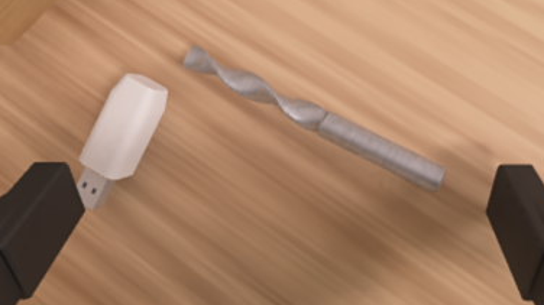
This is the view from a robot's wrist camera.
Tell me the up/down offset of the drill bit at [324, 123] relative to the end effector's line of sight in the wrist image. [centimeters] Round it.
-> 1 cm up.
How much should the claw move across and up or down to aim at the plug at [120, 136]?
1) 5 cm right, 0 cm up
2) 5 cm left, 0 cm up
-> 2
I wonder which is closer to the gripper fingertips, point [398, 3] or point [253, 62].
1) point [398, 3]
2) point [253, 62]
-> 2
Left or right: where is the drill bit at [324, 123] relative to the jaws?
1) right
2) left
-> 1
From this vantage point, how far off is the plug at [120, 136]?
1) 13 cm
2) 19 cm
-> 1
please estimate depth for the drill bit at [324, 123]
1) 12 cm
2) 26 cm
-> 1
